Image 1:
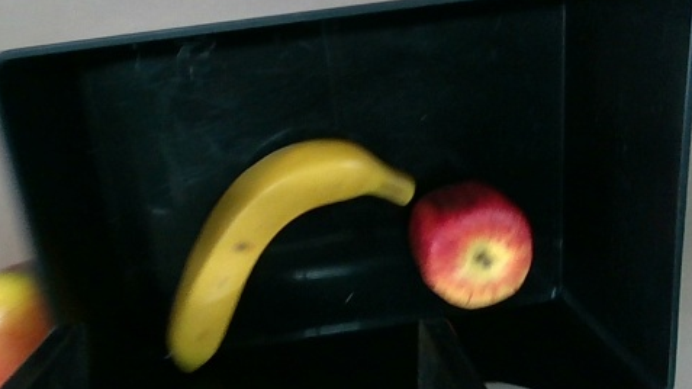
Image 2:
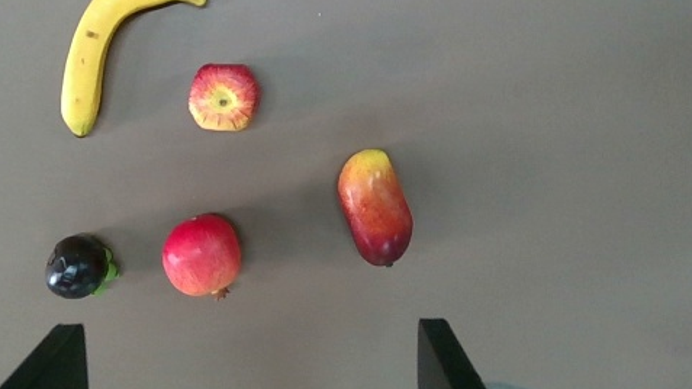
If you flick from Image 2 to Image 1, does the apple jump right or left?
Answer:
Right
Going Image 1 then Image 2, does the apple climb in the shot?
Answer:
Yes
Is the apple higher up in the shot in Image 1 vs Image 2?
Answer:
No
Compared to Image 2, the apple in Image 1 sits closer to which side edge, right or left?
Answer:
Right
